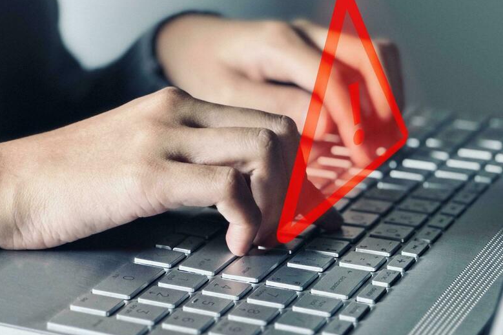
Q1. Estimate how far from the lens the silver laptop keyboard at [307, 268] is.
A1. 579 millimetres

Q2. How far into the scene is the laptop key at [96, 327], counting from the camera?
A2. 525 millimetres

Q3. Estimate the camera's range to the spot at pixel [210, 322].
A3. 528 millimetres

